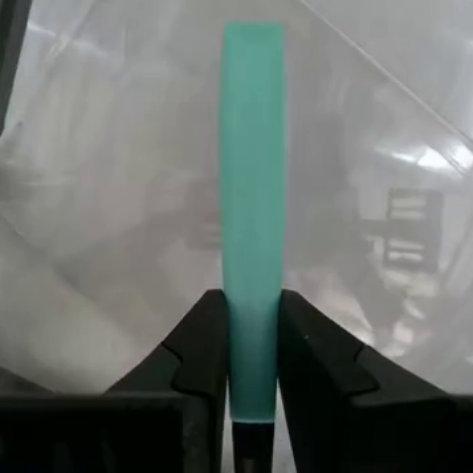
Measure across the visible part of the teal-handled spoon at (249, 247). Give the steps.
Physical size ≈ 1.3 cm
Opposite edges: (223, 247), (282, 247)
Apparent size = 282 - 223 = 59 px
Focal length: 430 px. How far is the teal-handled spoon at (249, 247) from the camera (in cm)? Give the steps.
Depth = focal length * physical size / apparent size = 430 * 1.3 / 59 = 9.5 cm
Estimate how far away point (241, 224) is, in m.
0.094
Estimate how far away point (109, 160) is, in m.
0.178
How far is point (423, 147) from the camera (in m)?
0.153
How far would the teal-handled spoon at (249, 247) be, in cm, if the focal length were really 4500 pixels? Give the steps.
Depth = focal length * physical size / apparent size = 4500 * 1.3 / 59 = 99.2 cm
